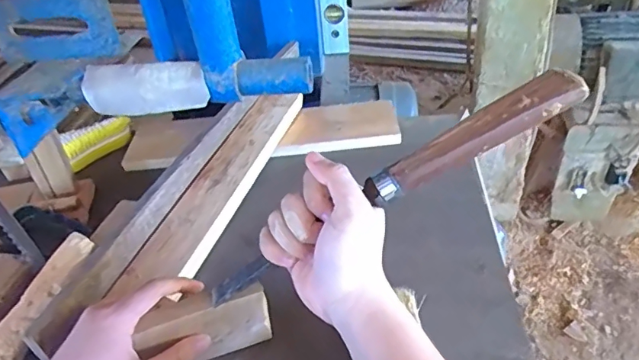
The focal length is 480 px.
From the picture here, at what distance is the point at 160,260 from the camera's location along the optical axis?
1.630 feet

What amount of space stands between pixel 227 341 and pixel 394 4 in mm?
2358

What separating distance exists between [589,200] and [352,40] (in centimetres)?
122.3

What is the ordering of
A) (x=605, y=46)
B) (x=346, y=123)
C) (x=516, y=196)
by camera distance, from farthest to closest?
(x=516, y=196), (x=605, y=46), (x=346, y=123)

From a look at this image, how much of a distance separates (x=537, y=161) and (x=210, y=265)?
4.085 feet

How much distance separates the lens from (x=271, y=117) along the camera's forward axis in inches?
26.99

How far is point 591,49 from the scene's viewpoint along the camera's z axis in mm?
1166

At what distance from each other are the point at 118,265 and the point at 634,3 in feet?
4.811

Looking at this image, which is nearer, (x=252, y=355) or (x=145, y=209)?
(x=252, y=355)

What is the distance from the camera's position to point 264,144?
2.113 feet

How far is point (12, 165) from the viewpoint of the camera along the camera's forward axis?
677 millimetres

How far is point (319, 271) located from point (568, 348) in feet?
3.563

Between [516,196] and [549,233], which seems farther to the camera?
[549,233]

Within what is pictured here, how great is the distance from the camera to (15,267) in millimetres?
495

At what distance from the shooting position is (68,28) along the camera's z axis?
1.266 ft

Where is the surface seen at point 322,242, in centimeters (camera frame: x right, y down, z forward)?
(0.3, 4.6, 35.3)

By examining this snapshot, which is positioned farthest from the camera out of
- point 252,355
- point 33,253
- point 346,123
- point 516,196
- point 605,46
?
point 516,196

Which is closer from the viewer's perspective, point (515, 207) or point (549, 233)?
point (515, 207)

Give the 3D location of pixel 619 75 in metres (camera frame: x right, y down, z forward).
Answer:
(0.694, -0.243, 1.113)

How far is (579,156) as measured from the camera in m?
1.248

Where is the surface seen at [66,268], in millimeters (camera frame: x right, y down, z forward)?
(-245, 86, 467)

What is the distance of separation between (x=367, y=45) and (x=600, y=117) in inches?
46.72

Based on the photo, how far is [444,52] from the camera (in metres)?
2.110
